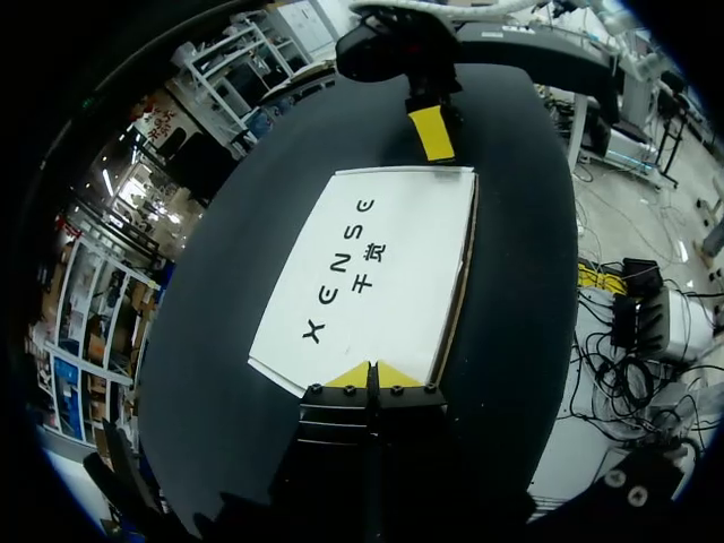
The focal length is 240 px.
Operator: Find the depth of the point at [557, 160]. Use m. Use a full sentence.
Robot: The camera is separated from the point at [557, 160] by 0.184m.
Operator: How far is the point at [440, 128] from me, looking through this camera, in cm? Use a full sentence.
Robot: The point at [440, 128] has a depth from the camera of 14.4cm.
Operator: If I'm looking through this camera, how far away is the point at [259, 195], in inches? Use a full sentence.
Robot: The distance between the lens and the point at [259, 195] is 14.8in.
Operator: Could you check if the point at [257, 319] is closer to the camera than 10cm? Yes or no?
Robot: No.
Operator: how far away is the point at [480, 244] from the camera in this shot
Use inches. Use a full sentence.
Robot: From where the picture was taken, the point at [480, 244] is about 7.3in away.
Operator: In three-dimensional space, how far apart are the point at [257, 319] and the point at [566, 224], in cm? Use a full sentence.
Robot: The point at [257, 319] and the point at [566, 224] sit about 33.2cm from each other.
